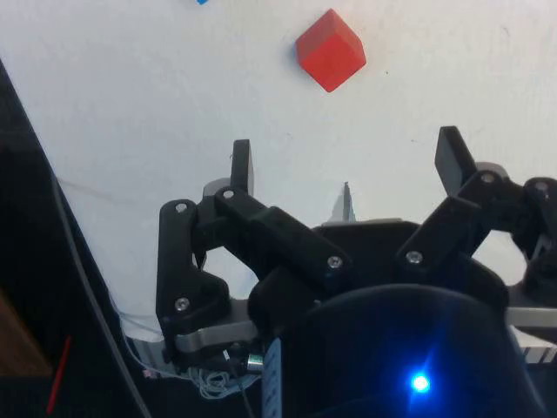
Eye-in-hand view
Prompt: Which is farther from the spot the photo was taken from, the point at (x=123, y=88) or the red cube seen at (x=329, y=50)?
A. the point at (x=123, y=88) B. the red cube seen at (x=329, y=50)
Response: A.

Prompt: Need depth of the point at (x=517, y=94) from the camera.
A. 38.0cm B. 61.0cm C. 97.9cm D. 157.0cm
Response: B.

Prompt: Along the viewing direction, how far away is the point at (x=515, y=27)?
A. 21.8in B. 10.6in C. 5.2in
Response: A.

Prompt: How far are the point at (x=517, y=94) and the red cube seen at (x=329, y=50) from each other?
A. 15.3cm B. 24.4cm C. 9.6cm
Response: B.

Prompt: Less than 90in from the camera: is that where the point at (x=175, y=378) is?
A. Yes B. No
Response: A.

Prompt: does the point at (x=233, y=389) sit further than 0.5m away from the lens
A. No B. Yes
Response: B.

